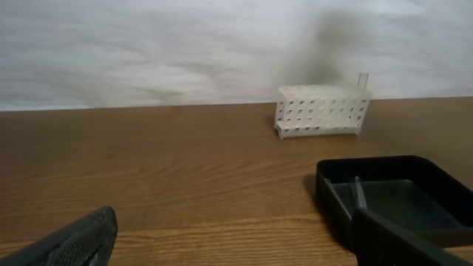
How far do I shift left or right to line up with the white perforated plastic rack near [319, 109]? Reply in plain English. Centering the tool tip on the white perforated plastic rack calls for a sideways translation of 16.3 centimeters right.
How far must the arm move sideways so the gripper is aligned with the black tray near [416, 196]? Reply in plain English. In the left-right direction, the black tray near [416, 196] is displaced from the claw by 26.8 centimeters right.
How far away does the black tray near [416, 196] sit from the point where this was shot? Reply in plain English. The range from the camera to the black tray near [416, 196] is 35.2 centimeters.
